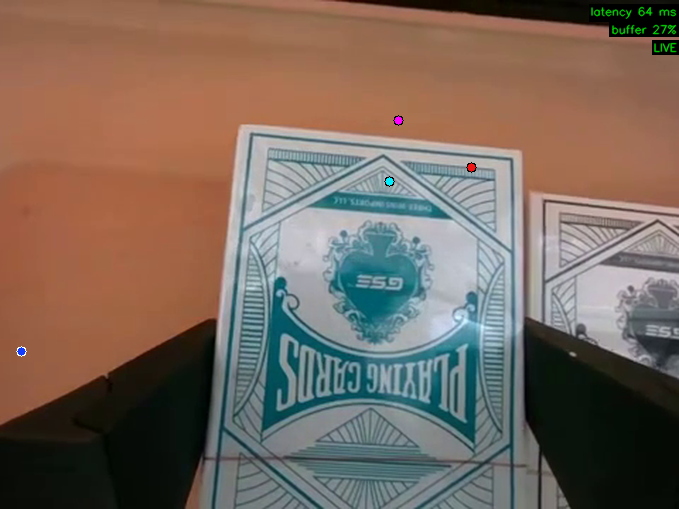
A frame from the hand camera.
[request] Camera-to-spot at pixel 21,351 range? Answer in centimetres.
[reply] ~11.8cm
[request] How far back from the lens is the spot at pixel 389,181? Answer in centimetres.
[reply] ~10.0cm
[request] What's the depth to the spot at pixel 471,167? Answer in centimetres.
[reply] ~10.3cm
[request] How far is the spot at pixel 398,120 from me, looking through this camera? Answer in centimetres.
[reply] ~13.6cm
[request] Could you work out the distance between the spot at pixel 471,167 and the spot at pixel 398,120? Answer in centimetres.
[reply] ~4.0cm
